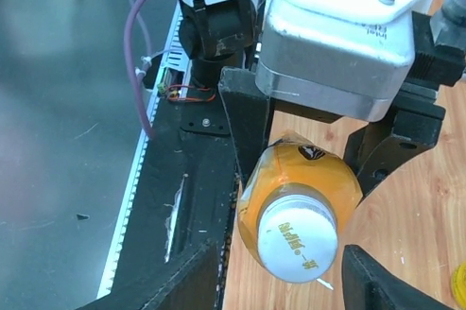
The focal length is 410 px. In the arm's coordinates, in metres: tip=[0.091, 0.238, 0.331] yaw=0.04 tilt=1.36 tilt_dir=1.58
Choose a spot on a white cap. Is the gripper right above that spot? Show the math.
White cap: pixel (297, 232)
Going straight down, the gripper lands at: (278, 250)
Gap right in the picture ≈ 0.006 m
Gap up in the picture ≈ 0.006 m
Picture right, in the arm's axes = (cos(yaw), sin(yaw)) = (cos(0.04), sin(0.04)) = (0.999, 0.040)
Picture up, in the arm's axes = (-sin(yaw), cos(yaw)) = (-0.040, 0.999)
Move = gap right · picture right + gap up · picture up = 0.006 · (0.999, 0.040) + 0.006 · (-0.040, 0.999) = (0.006, 0.006) m
New position = tip + move = (0.091, 0.238) + (0.006, 0.006) = (0.097, 0.244) m
Length of the move = √(0.006² + 0.006²) = 0.008 m
Lined up (within 0.02 m)? 0.008 < 0.02, so yes
